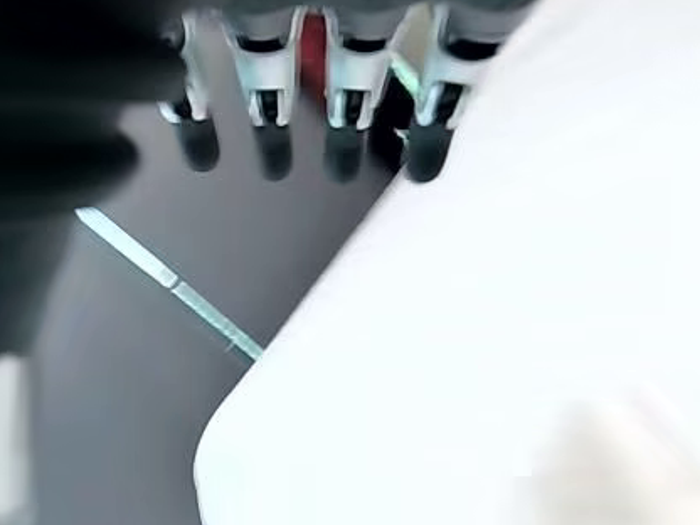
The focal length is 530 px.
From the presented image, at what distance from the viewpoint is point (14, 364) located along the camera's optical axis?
0.077 meters

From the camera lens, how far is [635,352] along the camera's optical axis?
0.386m

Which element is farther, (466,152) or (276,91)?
(466,152)

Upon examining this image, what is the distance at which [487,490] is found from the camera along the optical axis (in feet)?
1.298

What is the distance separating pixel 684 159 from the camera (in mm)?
478

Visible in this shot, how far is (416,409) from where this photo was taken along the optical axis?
1.713 feet

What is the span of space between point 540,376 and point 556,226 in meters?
0.174

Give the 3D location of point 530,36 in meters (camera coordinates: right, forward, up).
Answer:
(0.272, 0.845, 0.346)

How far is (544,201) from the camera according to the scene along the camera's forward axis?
582mm

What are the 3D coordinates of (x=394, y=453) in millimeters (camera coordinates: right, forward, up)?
(40, 502, -177)

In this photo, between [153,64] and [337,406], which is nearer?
[153,64]

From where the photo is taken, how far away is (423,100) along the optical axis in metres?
0.157

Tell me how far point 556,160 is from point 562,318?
8.69 inches

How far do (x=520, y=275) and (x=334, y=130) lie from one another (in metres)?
0.377

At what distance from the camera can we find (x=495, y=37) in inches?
4.79

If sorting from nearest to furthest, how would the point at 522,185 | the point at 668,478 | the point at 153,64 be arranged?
the point at 153,64, the point at 668,478, the point at 522,185

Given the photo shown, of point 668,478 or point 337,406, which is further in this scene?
point 337,406

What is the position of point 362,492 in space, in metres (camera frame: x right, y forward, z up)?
(0.010, 0.497, -0.213)

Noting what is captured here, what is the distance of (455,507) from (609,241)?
0.844 ft

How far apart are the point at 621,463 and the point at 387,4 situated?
1.099 feet

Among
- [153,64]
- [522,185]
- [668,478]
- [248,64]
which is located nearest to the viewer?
[153,64]

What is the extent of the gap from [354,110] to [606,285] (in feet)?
1.101

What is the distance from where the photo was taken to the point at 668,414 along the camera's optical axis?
0.339m
